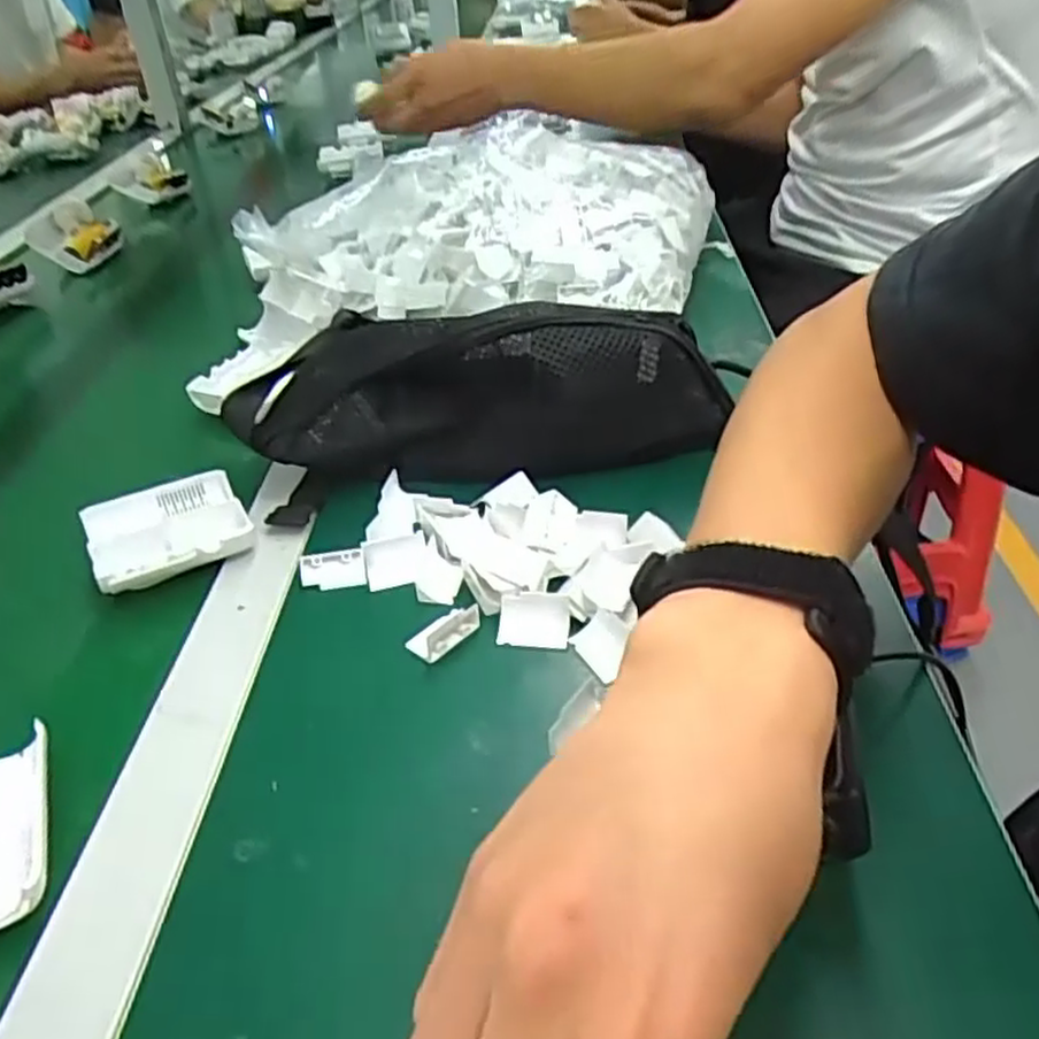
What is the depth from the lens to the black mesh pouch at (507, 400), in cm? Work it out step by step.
Opposite edges: (231, 432), (700, 349)
Actual span across the line of sight: about 27.8 cm
Span in pixels = sqrt((700 - 231)^2 + (432 - 349)^2) = 476 px
Focal length: about 860 px
Depth = focal length * actual span / span in pixels = 860 * 27.8 / 476 = 50.2 cm
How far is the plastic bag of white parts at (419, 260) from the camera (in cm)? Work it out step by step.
Opposite edges: (187, 386), (694, 277)
Actual span across the line of sight: about 41.5 cm
Span in pixels = sqrt((694 - 187)^2 + (386 - 277)^2) = 519 px
Depth = focal length * actual span / span in pixels = 860 * 41.5 / 519 = 68.8 cm
